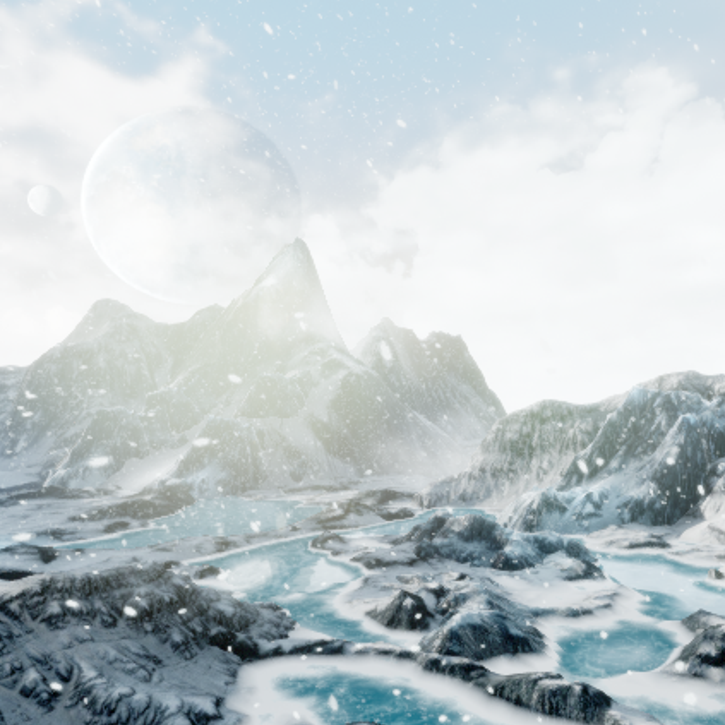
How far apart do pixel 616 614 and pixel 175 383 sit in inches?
2480

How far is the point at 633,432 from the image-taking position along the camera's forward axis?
24.3 metres

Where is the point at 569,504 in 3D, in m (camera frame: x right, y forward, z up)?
(7.67, 21.20, -5.20)

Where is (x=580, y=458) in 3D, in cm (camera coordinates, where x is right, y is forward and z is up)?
(947, 2473, -411)

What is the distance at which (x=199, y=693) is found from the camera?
8073 millimetres

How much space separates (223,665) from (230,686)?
0.62 meters

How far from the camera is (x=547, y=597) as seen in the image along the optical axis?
1245 centimetres

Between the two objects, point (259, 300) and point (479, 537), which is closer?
point (479, 537)

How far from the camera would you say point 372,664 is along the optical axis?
9.32 m

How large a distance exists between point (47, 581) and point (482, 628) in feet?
23.6

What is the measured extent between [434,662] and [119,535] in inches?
771

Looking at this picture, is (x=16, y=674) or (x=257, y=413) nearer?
(x=16, y=674)

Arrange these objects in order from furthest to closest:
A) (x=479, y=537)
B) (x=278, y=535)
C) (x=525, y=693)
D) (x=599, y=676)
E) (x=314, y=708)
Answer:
1. (x=278, y=535)
2. (x=479, y=537)
3. (x=599, y=676)
4. (x=314, y=708)
5. (x=525, y=693)

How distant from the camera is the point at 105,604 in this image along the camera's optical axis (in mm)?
9336

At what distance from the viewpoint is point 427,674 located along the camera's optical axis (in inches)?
343

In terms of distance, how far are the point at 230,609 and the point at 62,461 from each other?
50513 millimetres

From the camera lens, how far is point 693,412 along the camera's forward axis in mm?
23731

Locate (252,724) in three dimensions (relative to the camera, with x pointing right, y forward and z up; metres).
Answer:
(-1.42, 7.57, -4.60)

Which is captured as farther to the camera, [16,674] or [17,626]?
[17,626]

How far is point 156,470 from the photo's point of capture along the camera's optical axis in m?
47.8

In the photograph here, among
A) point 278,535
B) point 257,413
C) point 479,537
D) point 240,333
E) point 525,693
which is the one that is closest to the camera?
point 525,693

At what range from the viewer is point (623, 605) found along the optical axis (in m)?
11.6

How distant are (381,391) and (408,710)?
48.1m
